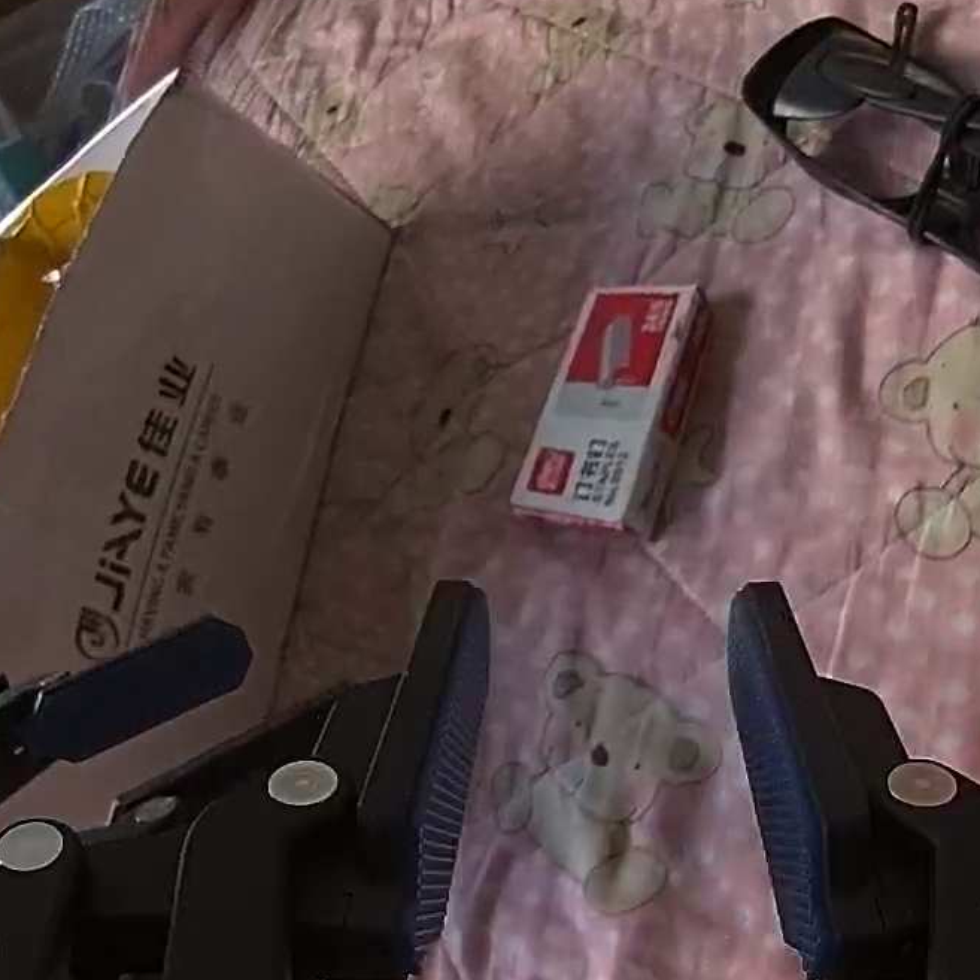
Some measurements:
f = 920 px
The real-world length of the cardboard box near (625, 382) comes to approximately 7.0 cm.
